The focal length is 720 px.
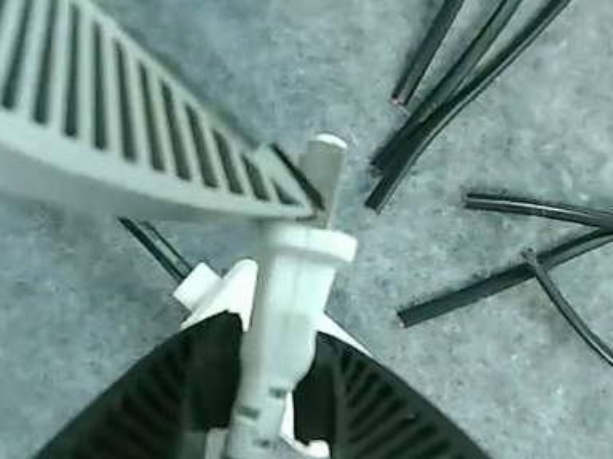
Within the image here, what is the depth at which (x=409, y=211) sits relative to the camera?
21.3cm

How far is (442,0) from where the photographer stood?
0.226 metres

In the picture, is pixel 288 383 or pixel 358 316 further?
pixel 358 316

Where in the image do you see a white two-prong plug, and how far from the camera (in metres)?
[283, 286], 0.111 metres

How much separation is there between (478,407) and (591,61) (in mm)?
117

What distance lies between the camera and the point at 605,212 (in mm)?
215

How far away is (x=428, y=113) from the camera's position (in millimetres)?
216

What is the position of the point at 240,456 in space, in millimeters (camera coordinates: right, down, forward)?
(-10, 35, 112)

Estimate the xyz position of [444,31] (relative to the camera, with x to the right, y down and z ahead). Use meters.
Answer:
(0.043, -0.061, 0.220)

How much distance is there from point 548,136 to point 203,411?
156mm

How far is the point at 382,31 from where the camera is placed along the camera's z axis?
221mm

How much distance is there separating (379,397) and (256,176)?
3.8 cm

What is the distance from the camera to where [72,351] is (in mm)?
193

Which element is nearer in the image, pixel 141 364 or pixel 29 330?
pixel 141 364

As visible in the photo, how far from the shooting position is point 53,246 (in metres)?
0.196

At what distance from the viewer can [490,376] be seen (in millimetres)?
208

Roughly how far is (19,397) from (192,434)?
4.13 inches

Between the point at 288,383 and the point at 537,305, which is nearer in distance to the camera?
the point at 288,383
